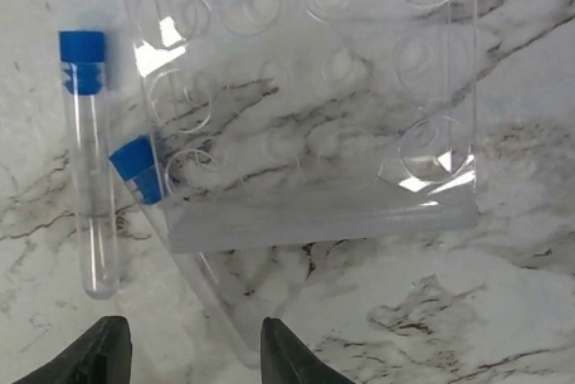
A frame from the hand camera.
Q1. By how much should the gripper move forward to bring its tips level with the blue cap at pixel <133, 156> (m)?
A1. 0.049 metres

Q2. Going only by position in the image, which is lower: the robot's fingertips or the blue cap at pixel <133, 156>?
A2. The robot's fingertips

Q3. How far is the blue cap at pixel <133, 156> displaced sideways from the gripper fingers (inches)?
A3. Left by 0.7 inches

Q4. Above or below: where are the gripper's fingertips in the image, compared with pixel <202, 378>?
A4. Above

